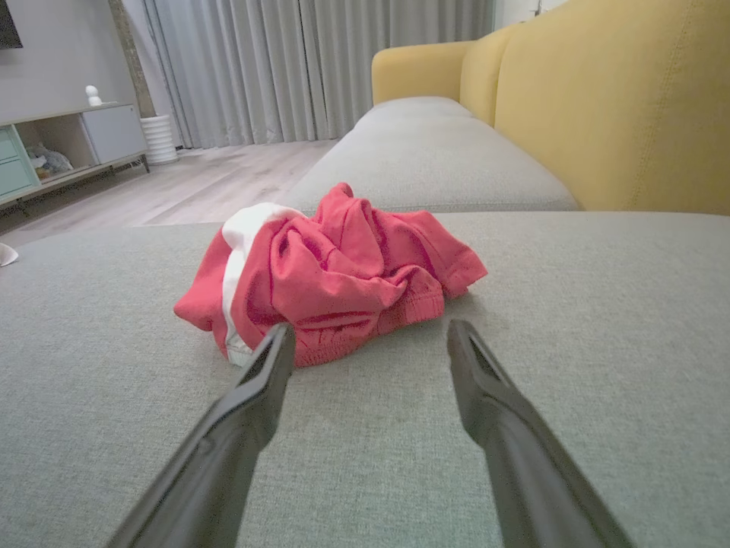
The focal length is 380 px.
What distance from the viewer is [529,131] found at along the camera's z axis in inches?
41.66

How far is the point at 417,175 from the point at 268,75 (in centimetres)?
347.8

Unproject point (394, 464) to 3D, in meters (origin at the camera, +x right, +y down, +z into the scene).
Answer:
(0.014, 0.094, 0.177)

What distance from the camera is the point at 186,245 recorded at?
17.04 inches

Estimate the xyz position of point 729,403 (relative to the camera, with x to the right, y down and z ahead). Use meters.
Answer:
(0.193, 0.068, 0.187)

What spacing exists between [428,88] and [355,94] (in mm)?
1135

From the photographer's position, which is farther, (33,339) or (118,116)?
(118,116)

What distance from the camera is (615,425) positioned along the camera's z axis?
183mm

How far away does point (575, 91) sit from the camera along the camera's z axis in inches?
29.67

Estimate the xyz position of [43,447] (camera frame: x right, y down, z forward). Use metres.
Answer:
(-0.186, 0.100, 0.203)

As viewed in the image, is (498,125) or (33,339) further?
(498,125)

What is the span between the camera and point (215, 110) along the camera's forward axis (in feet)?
12.49

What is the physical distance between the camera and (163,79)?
12.226 feet

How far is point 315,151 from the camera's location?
3.24 meters

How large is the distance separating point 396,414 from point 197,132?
4.36 meters

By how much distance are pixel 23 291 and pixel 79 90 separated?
328.2 centimetres

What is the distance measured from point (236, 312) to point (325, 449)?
8.8cm

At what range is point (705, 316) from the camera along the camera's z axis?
249 mm

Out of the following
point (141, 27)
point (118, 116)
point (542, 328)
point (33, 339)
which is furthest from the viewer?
point (141, 27)

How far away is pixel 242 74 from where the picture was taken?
364.1cm

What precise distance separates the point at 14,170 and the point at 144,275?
2.32m

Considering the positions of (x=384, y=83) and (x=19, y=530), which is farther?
(x=384, y=83)

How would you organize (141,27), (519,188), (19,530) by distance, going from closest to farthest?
(19,530) → (519,188) → (141,27)
